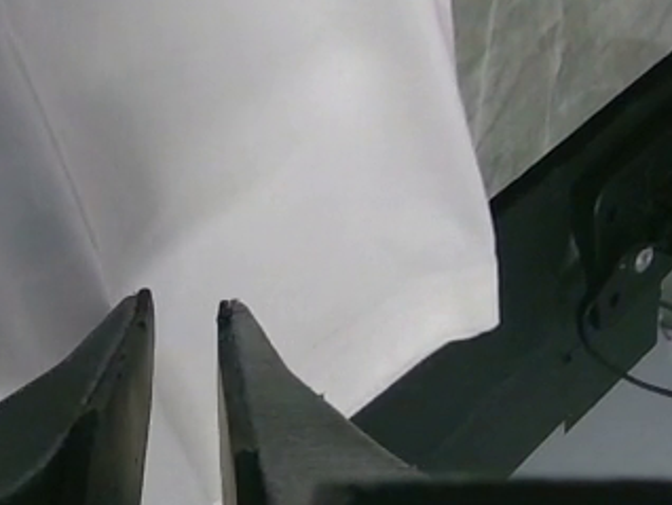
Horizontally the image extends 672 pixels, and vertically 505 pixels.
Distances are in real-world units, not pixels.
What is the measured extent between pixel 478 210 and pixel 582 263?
9.2 cm

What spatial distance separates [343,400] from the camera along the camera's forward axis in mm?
234

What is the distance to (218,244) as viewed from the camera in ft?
0.635

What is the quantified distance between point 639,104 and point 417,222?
0.409 ft

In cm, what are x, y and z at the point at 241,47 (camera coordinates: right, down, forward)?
(-2.1, -4.6, 18.1)

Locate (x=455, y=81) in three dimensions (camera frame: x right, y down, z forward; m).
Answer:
(0.030, -0.045, 0.221)

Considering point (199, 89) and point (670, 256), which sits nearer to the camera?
point (199, 89)

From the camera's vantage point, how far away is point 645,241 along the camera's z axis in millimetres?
328

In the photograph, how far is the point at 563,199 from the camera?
0.295 metres

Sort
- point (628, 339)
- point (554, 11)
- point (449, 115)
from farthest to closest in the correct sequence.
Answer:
point (628, 339) > point (554, 11) > point (449, 115)

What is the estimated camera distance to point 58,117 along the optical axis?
0.157 meters

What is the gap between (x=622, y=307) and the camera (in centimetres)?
33.7

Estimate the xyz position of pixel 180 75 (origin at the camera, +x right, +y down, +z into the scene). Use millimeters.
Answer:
(-33, -38, 173)

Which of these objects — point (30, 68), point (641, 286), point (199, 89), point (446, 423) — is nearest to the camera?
point (30, 68)

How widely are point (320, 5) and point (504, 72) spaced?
80 mm

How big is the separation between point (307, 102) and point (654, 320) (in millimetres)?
235

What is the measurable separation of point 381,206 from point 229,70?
0.061m

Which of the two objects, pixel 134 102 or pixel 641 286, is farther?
pixel 641 286

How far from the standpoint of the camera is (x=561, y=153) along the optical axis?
292mm

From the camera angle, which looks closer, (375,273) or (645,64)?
(375,273)

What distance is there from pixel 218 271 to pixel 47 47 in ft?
0.224

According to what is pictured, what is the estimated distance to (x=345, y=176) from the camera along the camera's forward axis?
213 mm

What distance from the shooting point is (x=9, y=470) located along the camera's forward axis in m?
0.071
